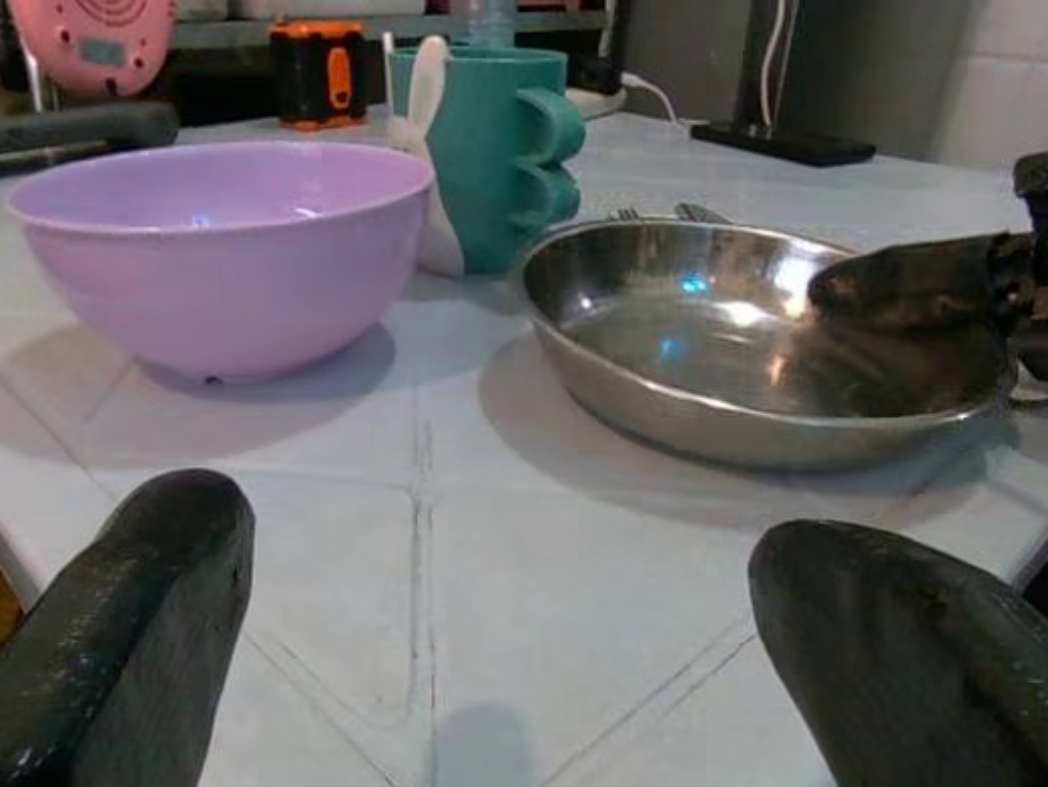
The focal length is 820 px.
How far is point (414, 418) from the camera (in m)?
0.274
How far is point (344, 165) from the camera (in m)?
0.337
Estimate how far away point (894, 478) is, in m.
0.241
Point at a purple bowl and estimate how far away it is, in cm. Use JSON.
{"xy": [233, 261], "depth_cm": 23.8}
